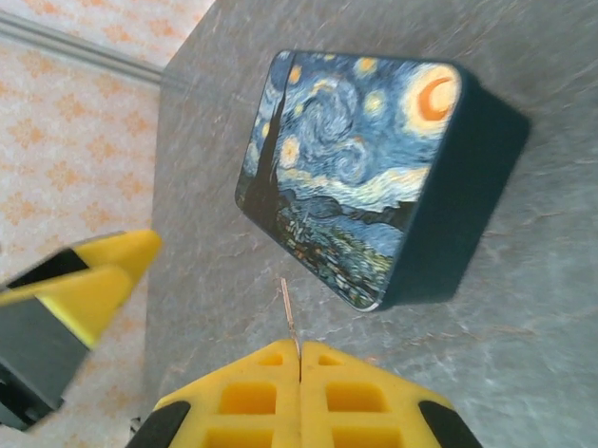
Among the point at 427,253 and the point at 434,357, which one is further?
the point at 434,357

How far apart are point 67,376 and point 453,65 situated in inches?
9.02

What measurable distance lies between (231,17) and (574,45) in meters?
0.470

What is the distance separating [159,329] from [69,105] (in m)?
0.478

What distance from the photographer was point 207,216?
53.2cm

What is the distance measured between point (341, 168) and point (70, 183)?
0.690 metres

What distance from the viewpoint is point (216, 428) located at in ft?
0.194

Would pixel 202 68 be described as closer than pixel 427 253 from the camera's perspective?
No

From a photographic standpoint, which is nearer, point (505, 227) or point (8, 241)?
point (505, 227)

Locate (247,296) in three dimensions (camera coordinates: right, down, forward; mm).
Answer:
(-58, 83, 425)

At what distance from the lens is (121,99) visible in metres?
0.796

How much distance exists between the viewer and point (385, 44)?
294mm

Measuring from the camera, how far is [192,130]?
61.5 centimetres

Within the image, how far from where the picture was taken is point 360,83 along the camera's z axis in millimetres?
205

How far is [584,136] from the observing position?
18.3cm

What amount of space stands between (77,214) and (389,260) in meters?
0.717

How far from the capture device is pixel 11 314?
0.548ft

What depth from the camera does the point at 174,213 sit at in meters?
0.644

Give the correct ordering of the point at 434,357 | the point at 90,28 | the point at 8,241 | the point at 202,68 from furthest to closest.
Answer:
the point at 90,28
the point at 8,241
the point at 202,68
the point at 434,357

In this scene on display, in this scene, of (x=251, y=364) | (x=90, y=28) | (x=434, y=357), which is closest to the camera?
(x=251, y=364)

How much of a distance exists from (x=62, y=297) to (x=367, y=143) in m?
0.168

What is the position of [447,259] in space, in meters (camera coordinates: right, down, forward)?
(0.082, 0.020, 0.205)

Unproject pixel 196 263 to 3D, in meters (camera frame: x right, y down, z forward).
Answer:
(-0.151, 0.058, 0.548)
